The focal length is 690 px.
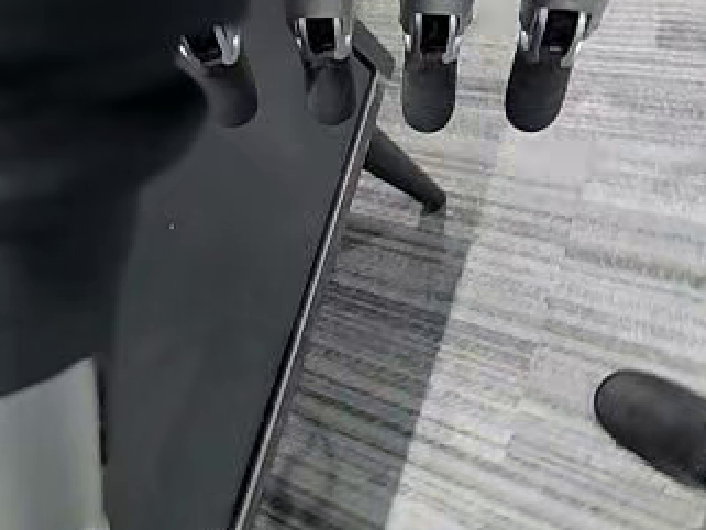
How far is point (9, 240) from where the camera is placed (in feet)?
0.201

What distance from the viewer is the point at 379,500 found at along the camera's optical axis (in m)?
0.688

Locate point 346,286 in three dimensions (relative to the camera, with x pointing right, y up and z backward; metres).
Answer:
(-0.007, -0.024, -0.756)

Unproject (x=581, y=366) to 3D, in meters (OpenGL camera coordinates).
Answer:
(0.203, -0.090, -0.608)

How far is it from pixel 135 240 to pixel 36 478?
0.258 meters

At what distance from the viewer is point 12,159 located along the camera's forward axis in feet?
0.192

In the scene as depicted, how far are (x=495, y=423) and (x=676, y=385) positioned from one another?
161mm

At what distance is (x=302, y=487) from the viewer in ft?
2.422

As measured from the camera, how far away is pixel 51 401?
72mm

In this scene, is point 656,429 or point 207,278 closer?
point 207,278

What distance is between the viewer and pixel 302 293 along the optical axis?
0.440 meters

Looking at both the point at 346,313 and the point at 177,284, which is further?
the point at 346,313

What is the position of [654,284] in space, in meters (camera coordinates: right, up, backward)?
(0.259, -0.017, -0.590)

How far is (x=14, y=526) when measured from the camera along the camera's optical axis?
73 mm

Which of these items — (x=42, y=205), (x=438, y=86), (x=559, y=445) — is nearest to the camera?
(x=42, y=205)

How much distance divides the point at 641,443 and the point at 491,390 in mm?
147

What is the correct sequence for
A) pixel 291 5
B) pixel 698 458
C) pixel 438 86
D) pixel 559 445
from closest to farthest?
pixel 291 5 → pixel 438 86 → pixel 698 458 → pixel 559 445

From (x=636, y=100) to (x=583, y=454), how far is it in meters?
0.322

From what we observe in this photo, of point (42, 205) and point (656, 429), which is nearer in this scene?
point (42, 205)

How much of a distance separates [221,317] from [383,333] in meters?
0.355

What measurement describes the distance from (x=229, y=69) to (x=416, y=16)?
43mm

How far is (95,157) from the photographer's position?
6.4 cm

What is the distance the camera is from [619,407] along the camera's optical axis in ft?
1.809
